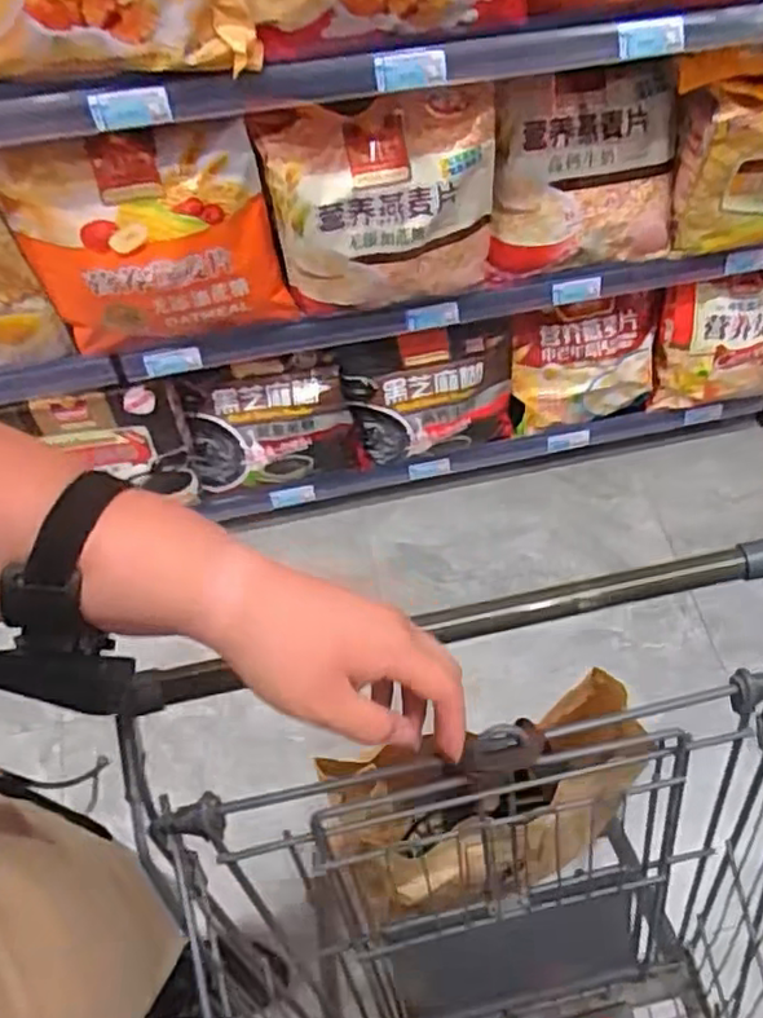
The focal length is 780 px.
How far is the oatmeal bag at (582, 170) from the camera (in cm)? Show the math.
Edges: (581, 71), (581, 265)
Actual size ≈ 29.5 cm
Size in pixels = 265 - 71 = 194 px
Depth = focal length × actual size / size in pixels = 780 × 29.5 / 194 = 118.6 cm
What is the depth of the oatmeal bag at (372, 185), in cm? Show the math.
Edges: (254, 146), (497, 146)
Actual size ≈ 34.0 cm
Size in pixels = 497 - 254 = 243 px
Depth = focal length × actual size / size in pixels = 780 × 34.0 / 243 = 109.1 cm
